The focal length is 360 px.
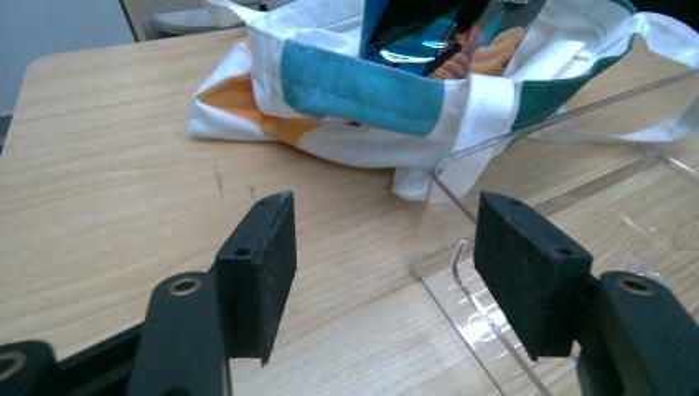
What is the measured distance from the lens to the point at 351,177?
0.275m

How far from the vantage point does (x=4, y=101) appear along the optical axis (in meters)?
1.197

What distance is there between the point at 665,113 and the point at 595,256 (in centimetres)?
15.9

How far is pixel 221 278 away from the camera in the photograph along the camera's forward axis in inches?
2.80

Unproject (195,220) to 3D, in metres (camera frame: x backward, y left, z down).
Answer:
(-0.243, 0.105, 0.015)

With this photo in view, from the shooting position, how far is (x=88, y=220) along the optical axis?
241 mm

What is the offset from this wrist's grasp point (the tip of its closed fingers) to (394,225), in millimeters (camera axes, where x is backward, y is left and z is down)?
(-132, -21, 11)

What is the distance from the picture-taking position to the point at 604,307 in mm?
62

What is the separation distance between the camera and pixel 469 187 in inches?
8.02

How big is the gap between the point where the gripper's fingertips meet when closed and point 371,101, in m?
0.102

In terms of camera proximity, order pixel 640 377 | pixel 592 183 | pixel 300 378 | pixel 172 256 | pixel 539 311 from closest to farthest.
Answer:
1. pixel 640 377
2. pixel 539 311
3. pixel 300 378
4. pixel 172 256
5. pixel 592 183

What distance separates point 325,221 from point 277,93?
8.9 cm

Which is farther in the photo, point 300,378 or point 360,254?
point 360,254

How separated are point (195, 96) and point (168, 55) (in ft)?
0.562

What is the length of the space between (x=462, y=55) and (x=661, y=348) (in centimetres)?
21.0

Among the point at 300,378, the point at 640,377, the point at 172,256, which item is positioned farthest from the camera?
the point at 172,256

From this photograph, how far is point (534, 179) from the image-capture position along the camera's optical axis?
0.283 meters

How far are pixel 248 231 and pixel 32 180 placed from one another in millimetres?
284

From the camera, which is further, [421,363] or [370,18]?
[370,18]

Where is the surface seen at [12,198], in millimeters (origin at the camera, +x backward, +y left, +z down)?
(-253, 241, 0)

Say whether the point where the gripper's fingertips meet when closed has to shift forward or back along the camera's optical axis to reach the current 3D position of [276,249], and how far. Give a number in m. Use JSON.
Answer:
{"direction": "back", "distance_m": 0.031}

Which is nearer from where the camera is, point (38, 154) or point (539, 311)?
point (539, 311)

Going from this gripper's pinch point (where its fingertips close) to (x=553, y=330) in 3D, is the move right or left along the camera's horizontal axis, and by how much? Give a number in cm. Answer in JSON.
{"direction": "right", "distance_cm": 3.2}

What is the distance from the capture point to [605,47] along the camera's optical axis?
0.263 meters

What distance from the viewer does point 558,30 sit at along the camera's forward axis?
32.9 centimetres

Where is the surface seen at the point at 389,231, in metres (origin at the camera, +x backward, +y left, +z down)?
(-0.241, -0.027, 0.023)

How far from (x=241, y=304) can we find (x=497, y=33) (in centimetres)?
24.1
